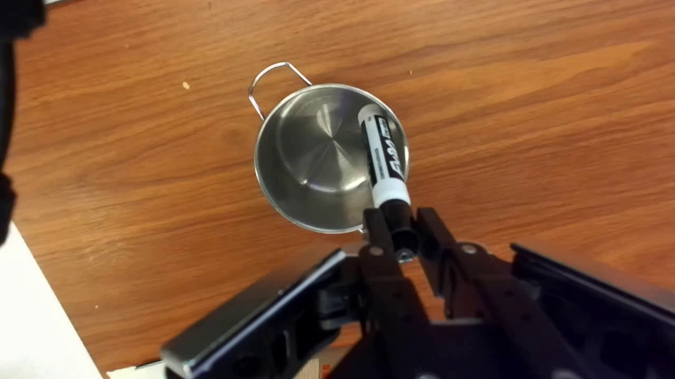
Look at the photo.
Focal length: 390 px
Measured from the camera, the spot at pixel [432, 92] is 29 cm away.
The distance between the camera and the spot at pixel [193, 39] comes out to 28 cm.
The photo places the spot at pixel [619, 297] at a depth of 10 cm.
Relative to the camera, the spot at pixel [204, 81] sits at a depth of 29 cm.
The depth of the spot at pixel [54, 273] is 36 cm.
The distance between the camera and the spot at pixel [520, 190] comes out to 32 cm.
The range from the camera to the spot at pixel [210, 225] is 34 cm.
